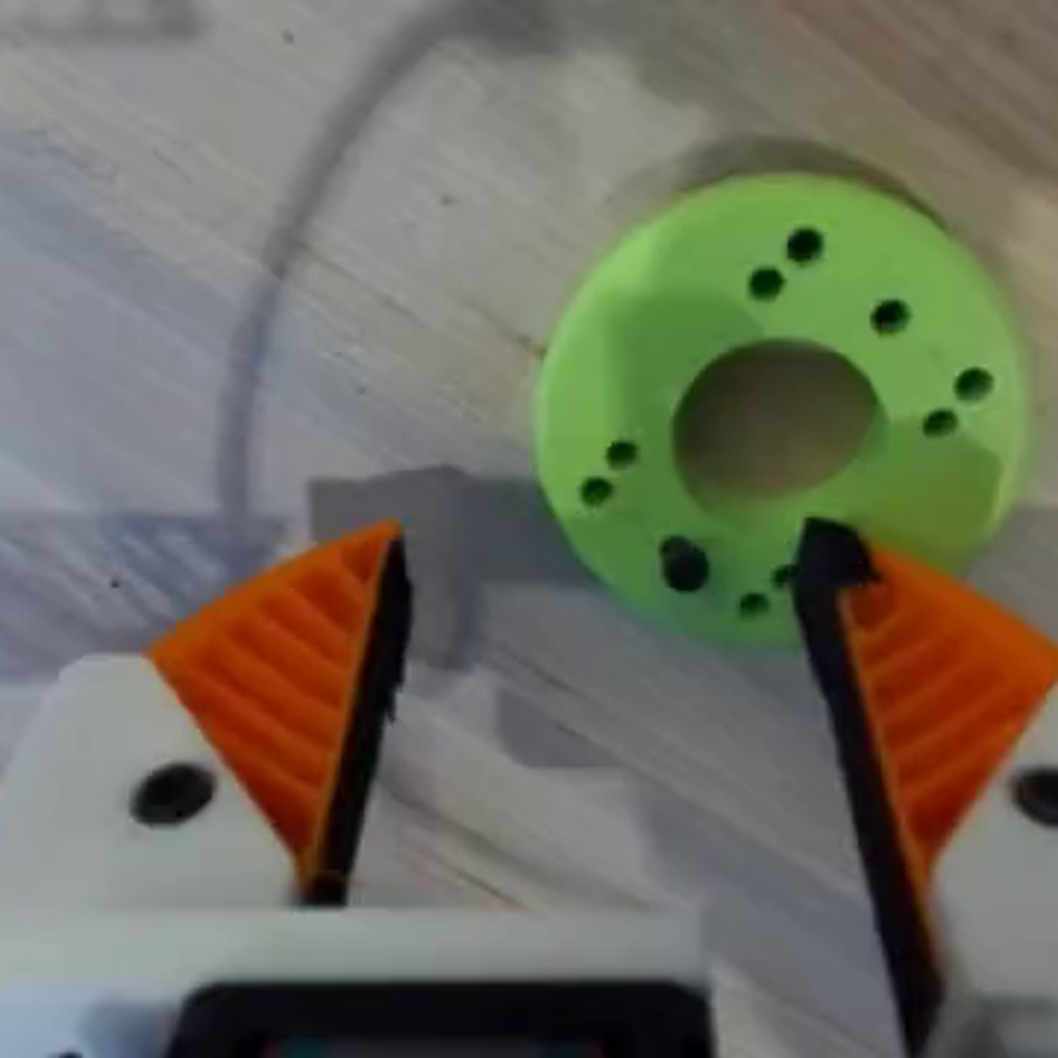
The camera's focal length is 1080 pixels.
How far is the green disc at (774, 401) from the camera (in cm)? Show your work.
Actual size ≈ 8.6 cm
Endpoints: (551, 500), (1000, 302)
Apparent size = √((1000 − 551)² + (500 − 302)²) = 491 px
Depth = focal length × actual size ÷ apparent size = 1080 × 8.6 ÷ 491 = 18.9 cm
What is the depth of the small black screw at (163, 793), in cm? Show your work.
Actual size ≈ 1.0 cm
Endpoints: (133, 793), (213, 793)
Apparent size = 213 − 133 = 80 px
Depth = focal length × actual size ÷ apparent size = 1080 × 1.0 ÷ 80 = 13.5 cm
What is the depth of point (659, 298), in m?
0.185
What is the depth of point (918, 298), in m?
0.180
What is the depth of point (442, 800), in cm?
25.8
